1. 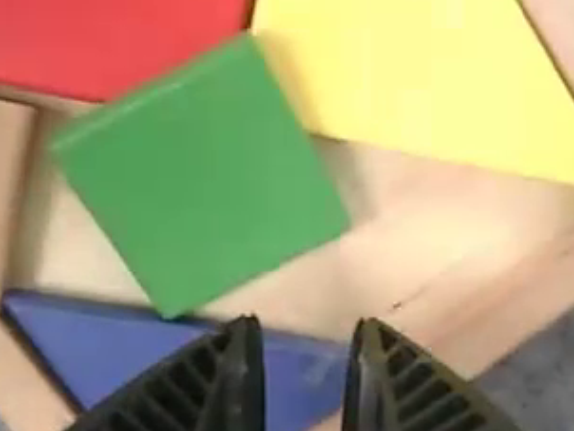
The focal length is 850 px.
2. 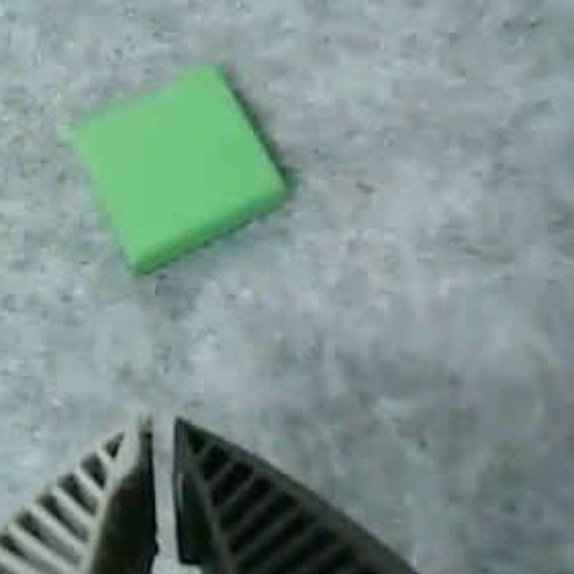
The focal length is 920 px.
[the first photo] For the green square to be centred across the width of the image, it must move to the right.
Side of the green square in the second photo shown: left.
